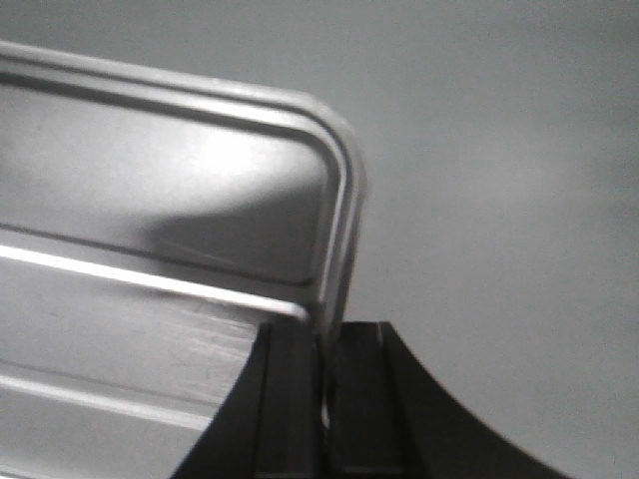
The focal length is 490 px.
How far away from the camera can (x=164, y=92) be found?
0.393 feet

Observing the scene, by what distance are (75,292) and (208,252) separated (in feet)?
0.130

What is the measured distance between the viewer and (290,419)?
80 millimetres

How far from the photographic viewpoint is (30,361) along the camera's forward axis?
0.462 feet

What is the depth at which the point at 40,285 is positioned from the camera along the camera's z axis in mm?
135

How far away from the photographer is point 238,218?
125mm

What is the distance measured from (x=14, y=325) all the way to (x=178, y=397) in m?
0.049

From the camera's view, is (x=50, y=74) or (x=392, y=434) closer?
(x=392, y=434)

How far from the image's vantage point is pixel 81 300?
0.135 m

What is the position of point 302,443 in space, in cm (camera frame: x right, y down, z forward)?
(-0.3, 3.3, 7.4)

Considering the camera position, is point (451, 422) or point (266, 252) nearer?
point (451, 422)

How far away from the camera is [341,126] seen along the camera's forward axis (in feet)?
0.389

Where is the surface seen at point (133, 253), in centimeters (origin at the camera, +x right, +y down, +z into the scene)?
(-4.9, 0.8, 13.0)

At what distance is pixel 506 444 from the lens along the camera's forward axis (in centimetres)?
7.0

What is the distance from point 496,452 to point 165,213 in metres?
0.094

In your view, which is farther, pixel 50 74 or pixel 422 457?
pixel 50 74

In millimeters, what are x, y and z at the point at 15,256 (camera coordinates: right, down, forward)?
(-80, 9, 132)

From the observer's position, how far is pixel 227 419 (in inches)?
3.12

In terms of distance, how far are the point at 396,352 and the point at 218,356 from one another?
0.191ft

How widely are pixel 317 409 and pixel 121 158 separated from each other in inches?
3.20
